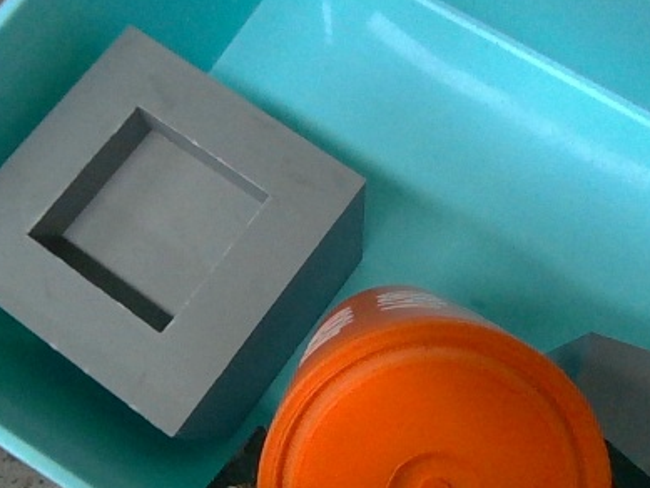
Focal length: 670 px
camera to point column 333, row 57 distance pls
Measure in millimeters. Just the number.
293
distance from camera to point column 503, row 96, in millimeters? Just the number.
284
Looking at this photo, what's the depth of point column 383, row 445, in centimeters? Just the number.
8.2
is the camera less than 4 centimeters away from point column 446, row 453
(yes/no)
no
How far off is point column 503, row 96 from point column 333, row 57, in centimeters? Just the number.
7.5
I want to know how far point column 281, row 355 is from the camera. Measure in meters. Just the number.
0.233
